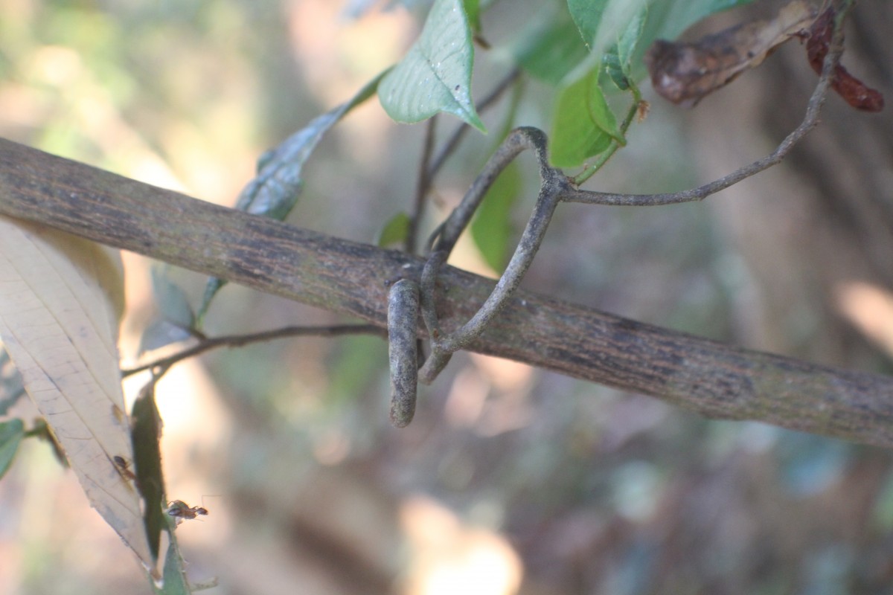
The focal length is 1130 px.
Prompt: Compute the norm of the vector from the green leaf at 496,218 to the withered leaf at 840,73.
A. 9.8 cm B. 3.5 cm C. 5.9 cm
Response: A

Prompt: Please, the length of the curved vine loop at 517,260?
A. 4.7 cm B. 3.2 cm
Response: A

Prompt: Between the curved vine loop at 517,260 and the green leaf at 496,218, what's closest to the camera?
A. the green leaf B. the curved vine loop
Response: B

